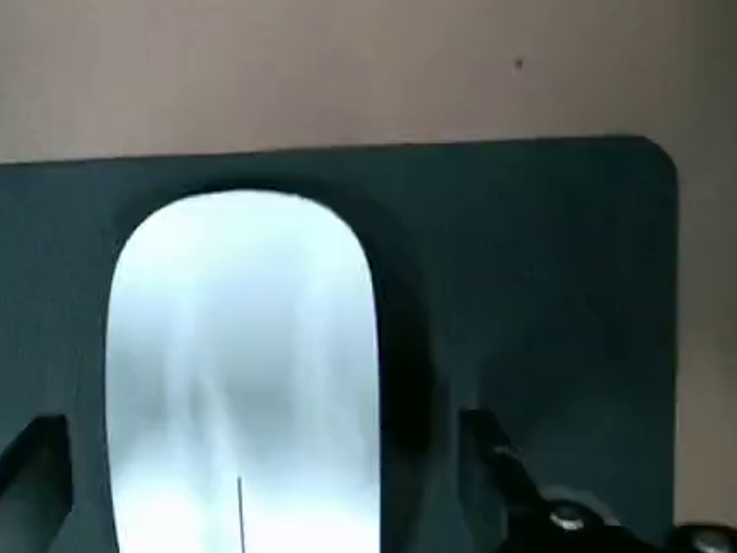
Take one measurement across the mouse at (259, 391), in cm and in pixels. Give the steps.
Real size ~ 5.9 cm
Edge pixels: (106, 391), (379, 391)
Size in the image = 379 - 106 = 273 px
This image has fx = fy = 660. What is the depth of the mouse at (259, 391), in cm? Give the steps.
Depth = focal length * real size / size in the image = 660 * 5.9 / 273 = 14.3 cm
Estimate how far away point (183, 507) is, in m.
0.144
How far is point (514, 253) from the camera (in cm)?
15.1
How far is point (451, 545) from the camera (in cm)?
16.0
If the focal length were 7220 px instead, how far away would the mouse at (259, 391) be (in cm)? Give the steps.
Depth = focal length * real size / size in the image = 7220 * 5.9 / 273 = 156.0 cm
